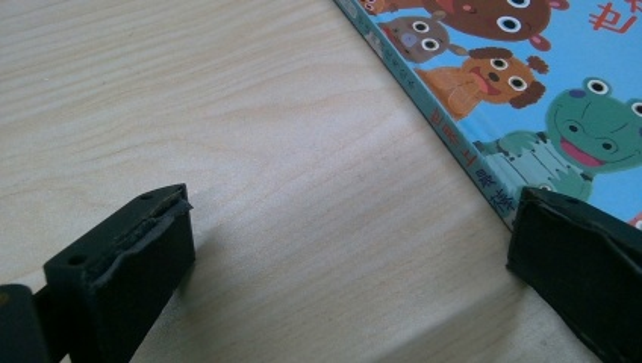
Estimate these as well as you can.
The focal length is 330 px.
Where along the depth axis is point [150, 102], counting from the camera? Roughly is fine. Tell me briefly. The distance between the lens and point [150, 102] is 12 centimetres.
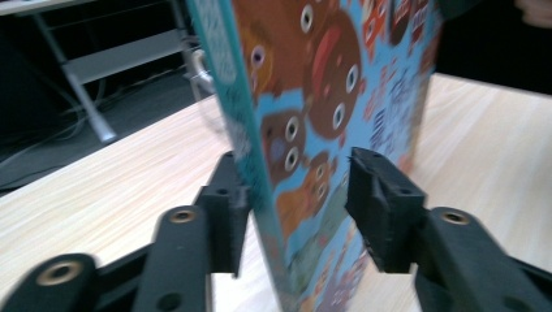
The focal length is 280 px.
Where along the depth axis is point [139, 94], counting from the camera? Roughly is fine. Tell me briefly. The distance between the lens and point [139, 94] is 225 centimetres.
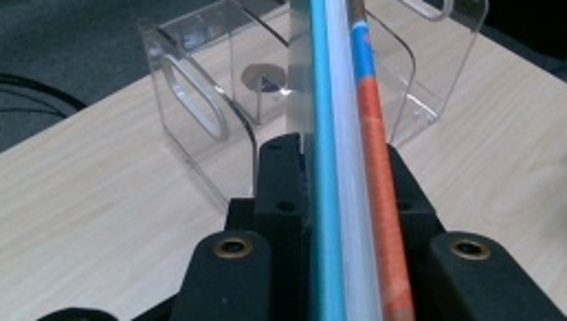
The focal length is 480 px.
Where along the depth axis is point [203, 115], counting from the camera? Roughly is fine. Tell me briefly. The distance between the lens and point [203, 115] is 34 centimetres.
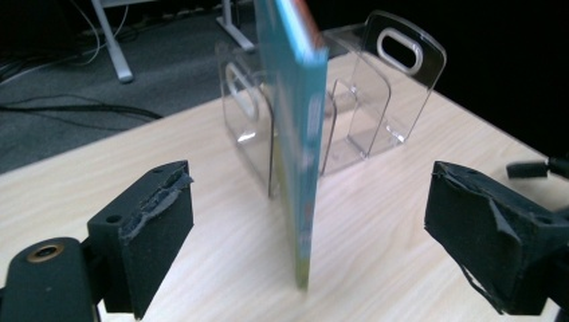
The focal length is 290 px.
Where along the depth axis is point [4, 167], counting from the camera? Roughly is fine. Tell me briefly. The distance between the lens and point [4, 167] is 120 centimetres.
